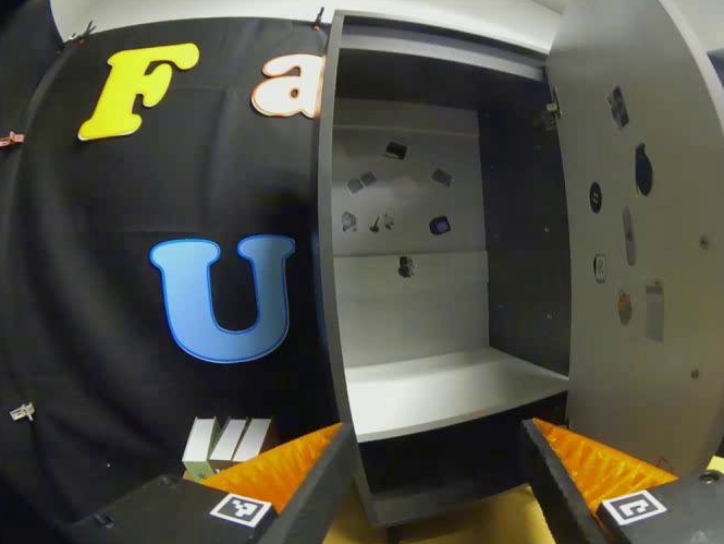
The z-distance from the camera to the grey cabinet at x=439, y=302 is 70.7 cm.
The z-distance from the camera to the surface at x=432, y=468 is 52.6 cm.
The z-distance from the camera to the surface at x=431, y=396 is 49.0 cm.
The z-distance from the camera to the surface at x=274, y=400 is 76.8 cm.
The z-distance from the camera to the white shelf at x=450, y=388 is 51.1 cm.
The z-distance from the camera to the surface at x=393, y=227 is 69.1 cm.
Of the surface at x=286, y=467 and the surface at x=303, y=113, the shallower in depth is the surface at x=286, y=467.
